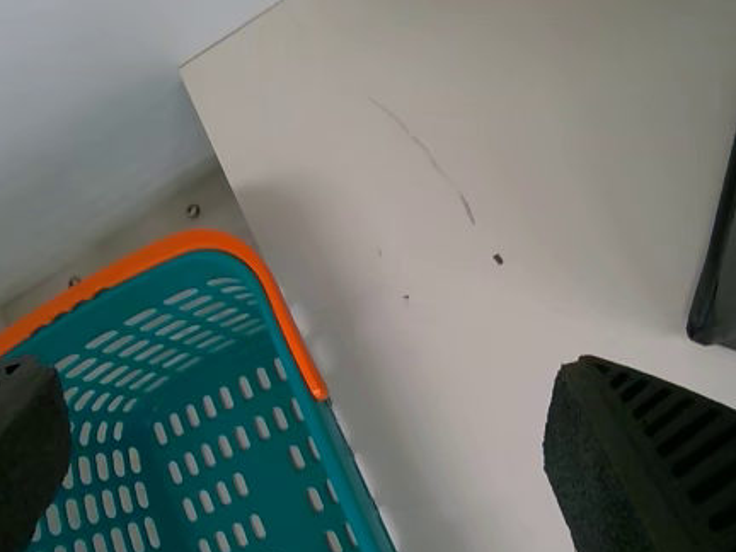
distance from camera to the spot at column 268, row 82? In inches, please.

17.6

At what distance from the camera does the spot at column 534, row 380 appear? In inches, please.

14.6

Which is more close to camera, the spot at column 310, row 242 or the spot at column 193, row 113?

spot at column 310, row 242

